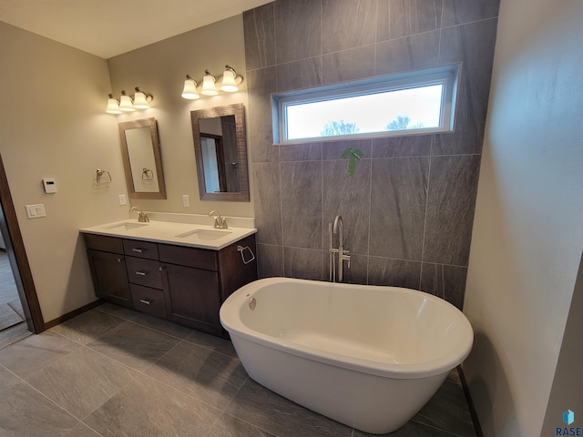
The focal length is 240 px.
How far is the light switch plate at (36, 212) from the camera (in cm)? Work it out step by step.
Endpoints: (26, 212), (45, 210)
Physical span ≈ 16.9 cm
Span in pixels = √((45 − 26)² + (212 − 210)²) = 19 px
Distance = focal length × physical span ÷ span in pixels = 240 × 16.9 ÷ 19 = 213.5 cm
